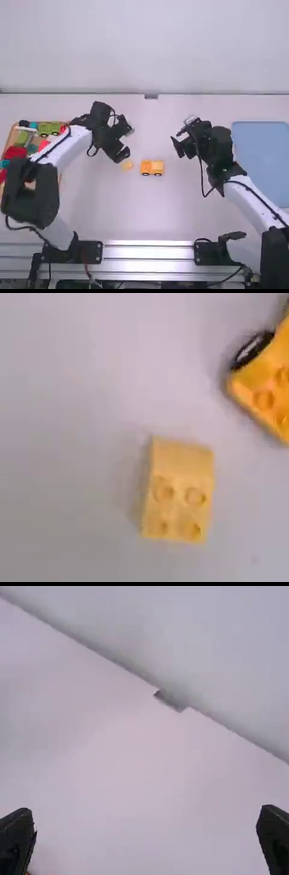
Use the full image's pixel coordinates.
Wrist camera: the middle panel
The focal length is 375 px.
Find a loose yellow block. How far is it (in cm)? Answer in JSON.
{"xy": [178, 489], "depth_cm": 18.0}
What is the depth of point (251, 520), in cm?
20.5
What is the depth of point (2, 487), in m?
0.197
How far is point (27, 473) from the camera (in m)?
0.198
